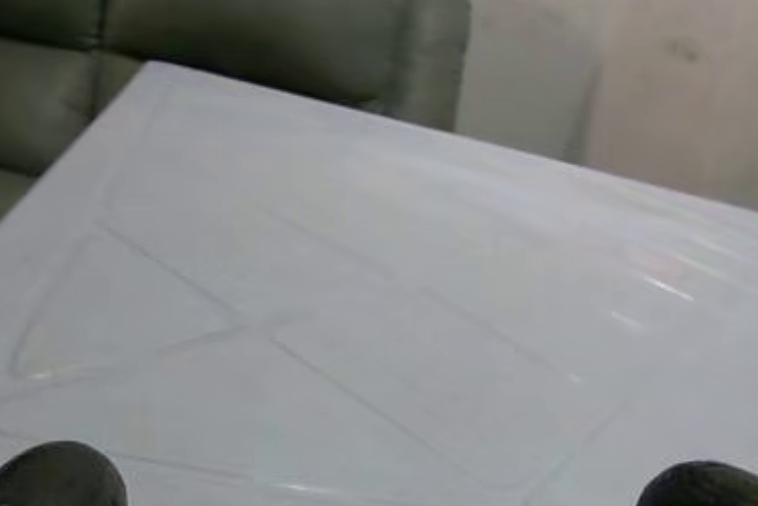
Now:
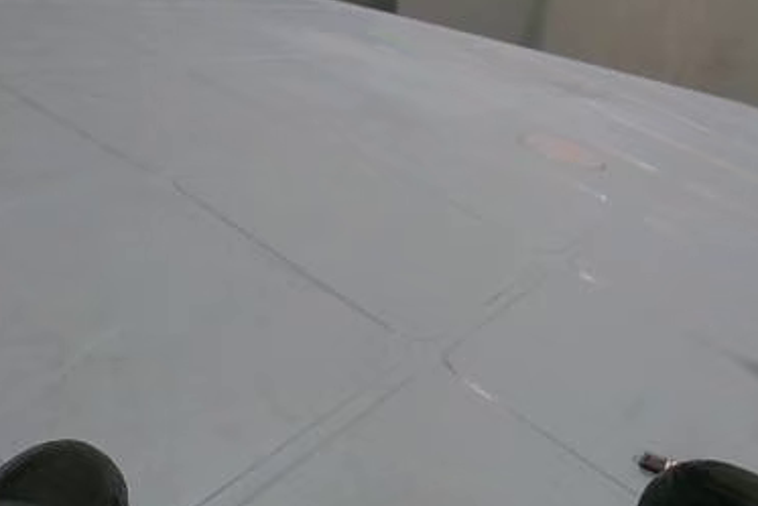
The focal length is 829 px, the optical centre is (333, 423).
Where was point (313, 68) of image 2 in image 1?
[451, 193]
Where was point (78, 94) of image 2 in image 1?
[316, 218]
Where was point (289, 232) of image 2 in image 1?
[499, 320]
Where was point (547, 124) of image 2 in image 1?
[634, 240]
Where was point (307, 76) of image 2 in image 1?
[450, 200]
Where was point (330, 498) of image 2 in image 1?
[599, 474]
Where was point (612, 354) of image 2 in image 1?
[732, 407]
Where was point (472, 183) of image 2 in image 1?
[599, 287]
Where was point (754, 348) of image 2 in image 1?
out of view
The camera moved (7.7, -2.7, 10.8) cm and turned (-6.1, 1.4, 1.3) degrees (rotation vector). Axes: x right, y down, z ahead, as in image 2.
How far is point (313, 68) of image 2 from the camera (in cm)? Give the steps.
In image 1: (451, 193)
Lens distortion: small
With the camera's turn undone = (451, 193) rotated by (6.1, -1.4, -1.3) degrees = (428, 93)
Disparity in x = 428 − 313 = 115 px
Pixels from centre = 428 − 333 = 95 px
Depth = (focal length × move right − pixels from centre × move ahead) / disparity = (829 × 7.7 − 95 × 10.8) / 115 = (6383.3 − 1026) / 115 = 5357.3 / 115 = 46.6 cm
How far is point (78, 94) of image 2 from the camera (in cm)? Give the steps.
In image 1: (316, 218)
Lens distortion: small
With the camera's turn undone = (316, 218) rotated by (6.1, -1.4, -1.3) degrees = (289, 122)
Disparity in x = 289 − 78 = 211 px
Pixels from centre = 289 − 333 = -44 px
Depth = (focal length × move right − pixels from centre × move ahead) / disparity = (829 × 7.7 − (-44) × 10.8) / 211 = (6383.3 − (-475.2)) / 211 = 6858.5 / 211 = 32.5 cm
